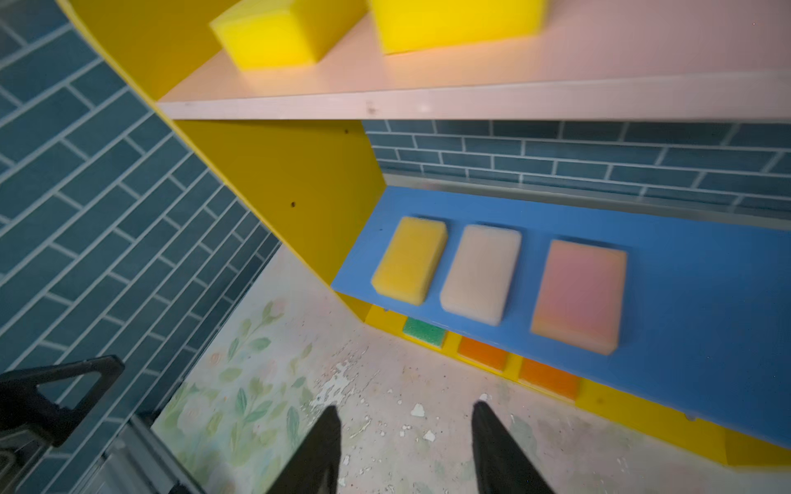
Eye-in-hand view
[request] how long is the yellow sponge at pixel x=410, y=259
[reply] That's around 11.3 centimetres.
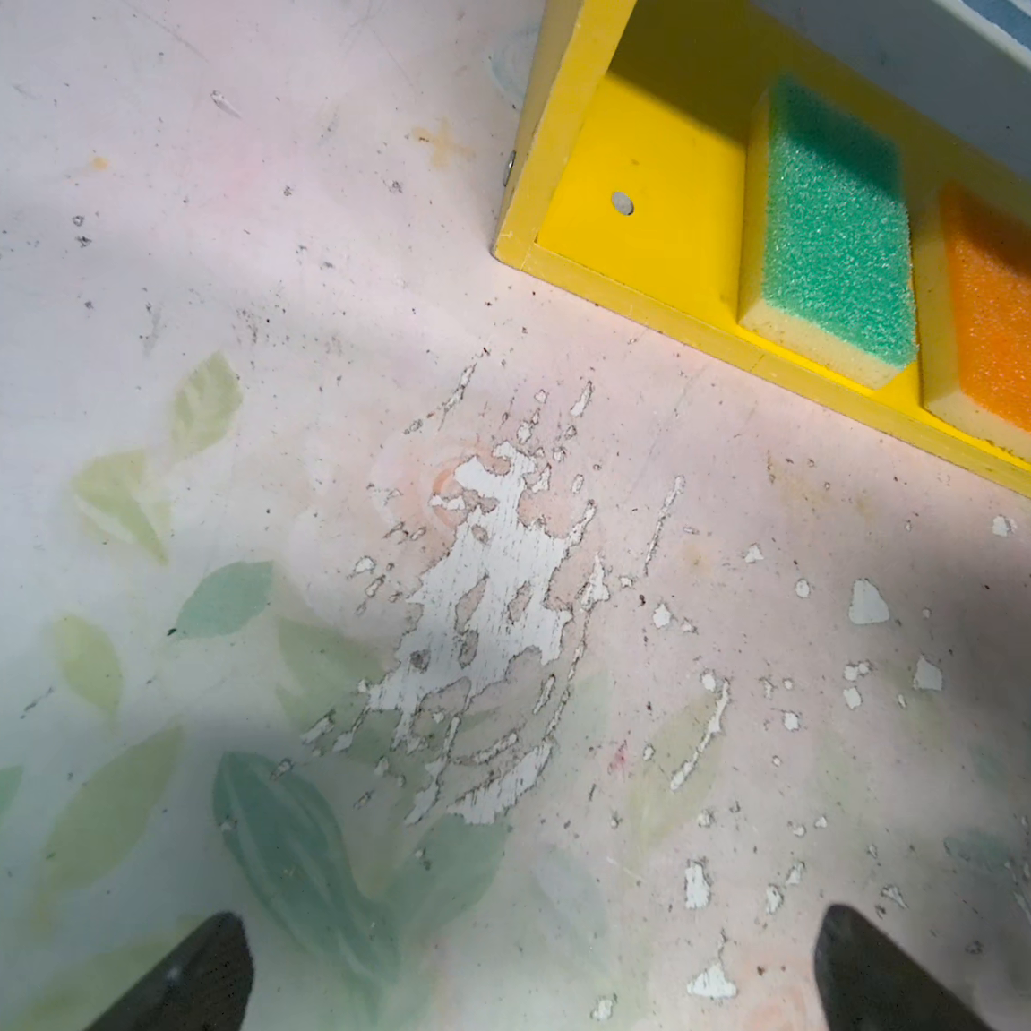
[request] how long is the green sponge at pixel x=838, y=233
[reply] That's around 11.5 centimetres.
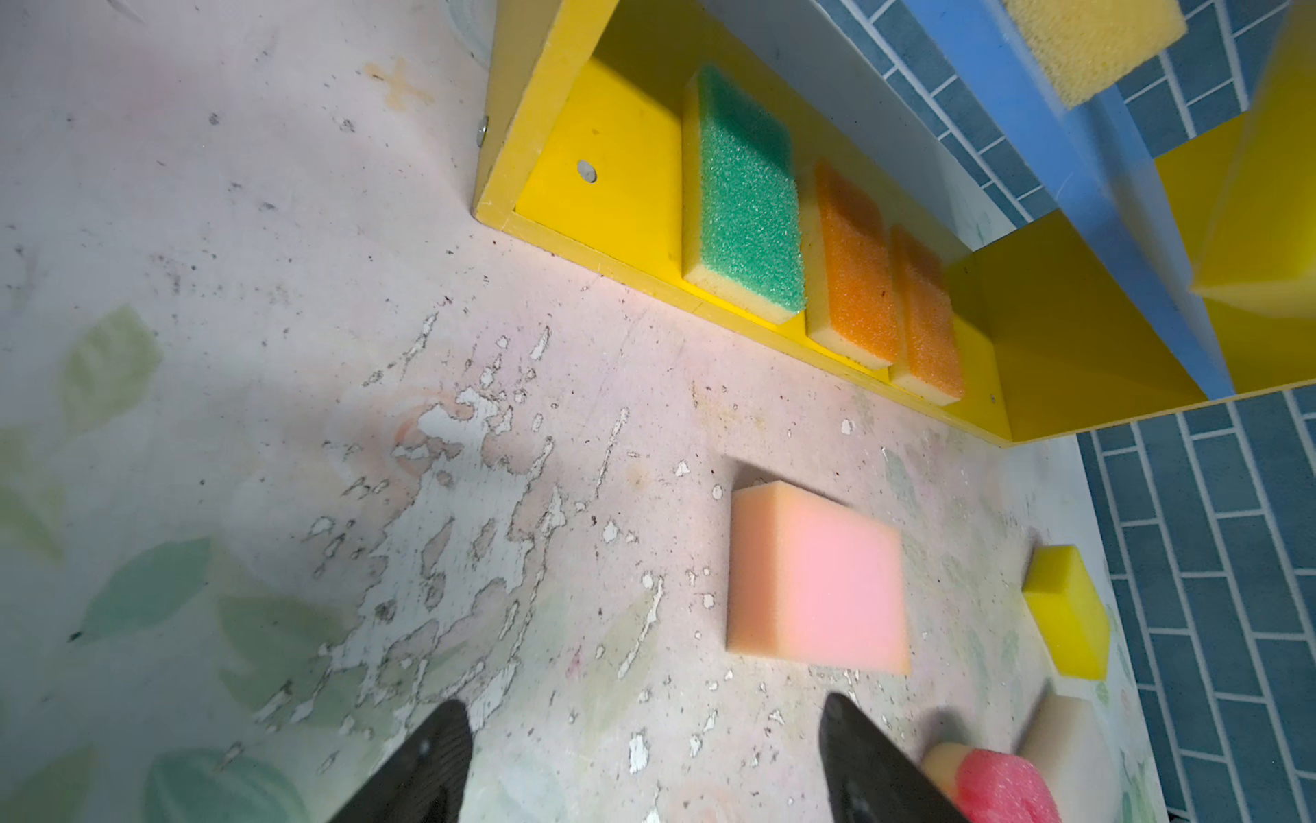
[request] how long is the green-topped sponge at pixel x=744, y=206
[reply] That's around 12.1 centimetres.
